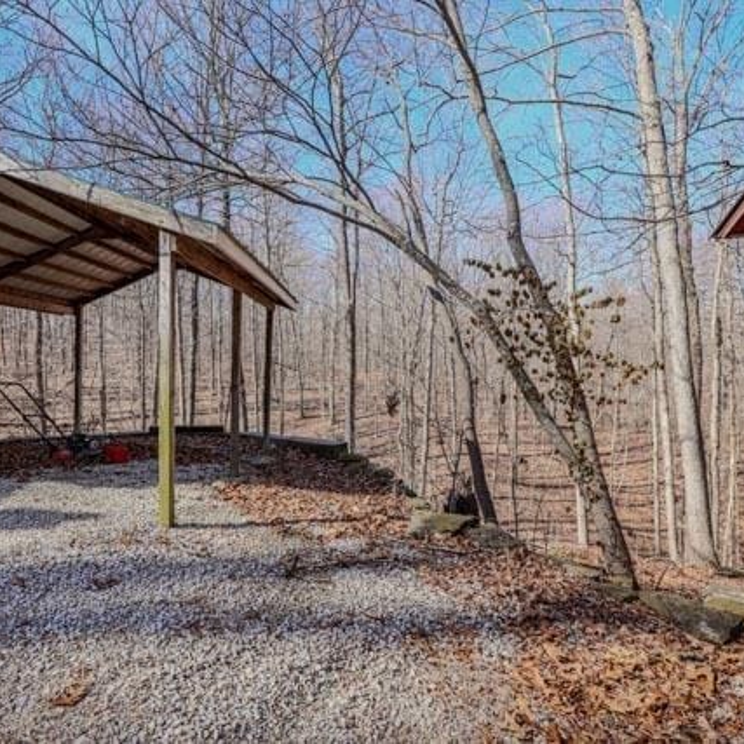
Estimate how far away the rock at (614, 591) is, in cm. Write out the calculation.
Edge pixels: (596, 587), (638, 598)
Real span ≈ 27.2 cm
Span in the image = √((638 − 596)² + (598 − 587)²) = 43 px
Focal length ≈ 620 px
Depth = focal length × real span / span in the image = 620 × 27.2 / 43 = 392.2 cm
